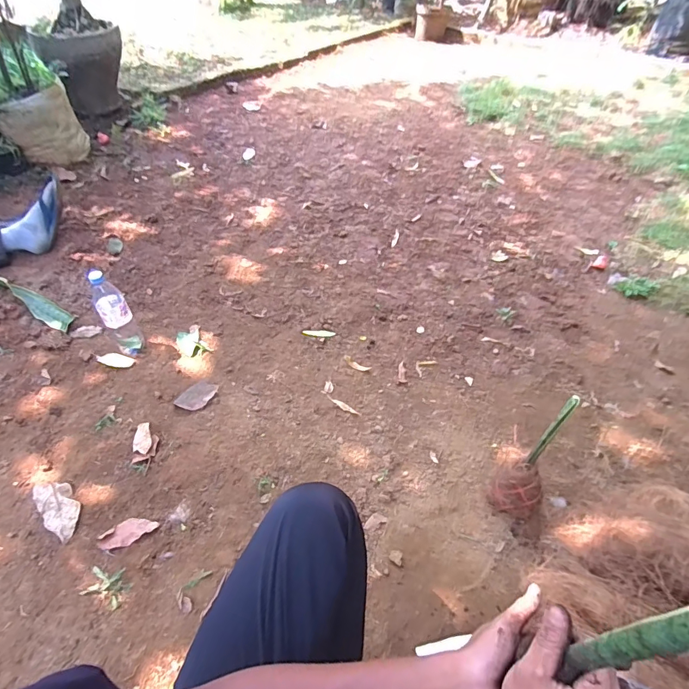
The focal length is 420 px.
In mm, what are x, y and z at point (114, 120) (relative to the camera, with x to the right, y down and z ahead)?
(-1110, -1055, 2046)

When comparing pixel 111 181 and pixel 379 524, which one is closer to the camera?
pixel 379 524

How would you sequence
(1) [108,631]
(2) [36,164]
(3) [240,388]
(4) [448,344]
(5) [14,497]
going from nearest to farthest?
(1) [108,631] → (5) [14,497] → (3) [240,388] → (4) [448,344] → (2) [36,164]

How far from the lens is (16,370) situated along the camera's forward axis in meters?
0.979

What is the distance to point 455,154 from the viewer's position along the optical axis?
6.695 ft

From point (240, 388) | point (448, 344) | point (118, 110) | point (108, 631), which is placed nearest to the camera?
point (108, 631)

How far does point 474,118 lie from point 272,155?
3.389 feet

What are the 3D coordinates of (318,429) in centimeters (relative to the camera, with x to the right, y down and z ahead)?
(-6.3, 19.9, 94.0)

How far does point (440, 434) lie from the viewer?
3.151ft

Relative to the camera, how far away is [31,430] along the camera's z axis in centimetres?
86.5

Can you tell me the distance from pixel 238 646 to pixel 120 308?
0.845 meters

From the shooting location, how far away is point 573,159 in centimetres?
202.9

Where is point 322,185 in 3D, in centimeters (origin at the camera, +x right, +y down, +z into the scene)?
(-10.3, -62.2, 180.0)

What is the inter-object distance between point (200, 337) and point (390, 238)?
0.784 meters

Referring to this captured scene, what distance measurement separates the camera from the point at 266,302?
125.9 cm

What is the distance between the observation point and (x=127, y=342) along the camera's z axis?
1.065 m

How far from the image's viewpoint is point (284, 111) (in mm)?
2295

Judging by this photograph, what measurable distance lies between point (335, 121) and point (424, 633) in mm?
2235

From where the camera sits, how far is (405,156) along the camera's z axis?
201.6 cm

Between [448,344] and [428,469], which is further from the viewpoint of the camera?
[448,344]

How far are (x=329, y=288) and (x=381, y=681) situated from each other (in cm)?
106.9
